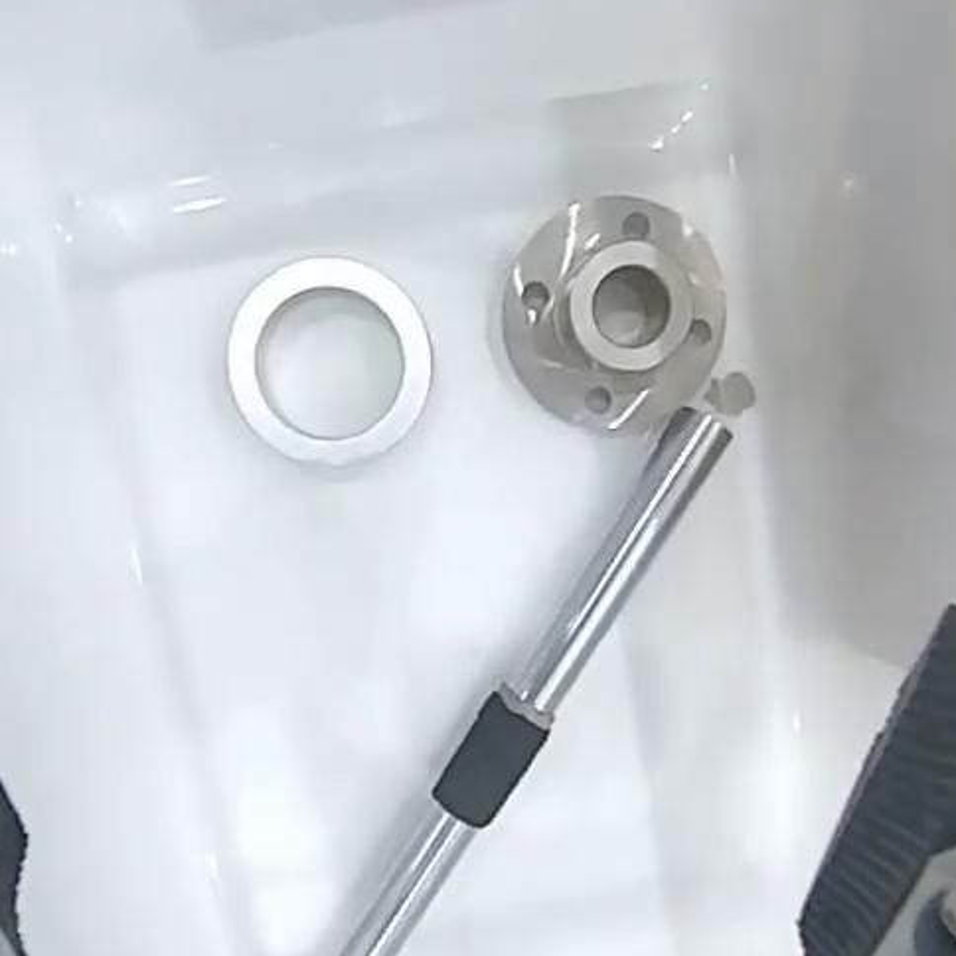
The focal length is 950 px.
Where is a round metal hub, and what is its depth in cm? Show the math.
Pixel: (615, 301)
Edge pixels: (504, 338), (724, 283)
Span in pixels = √((724 − 504)² + (338 − 283)²) = 227 px
Real span ≈ 5.9 cm
Depth = focal length × real span ÷ span in pixels = 950 × 5.9 ÷ 227 = 24.7 cm
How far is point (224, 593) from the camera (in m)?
0.26
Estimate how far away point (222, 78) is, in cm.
21.2
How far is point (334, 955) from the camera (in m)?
0.28
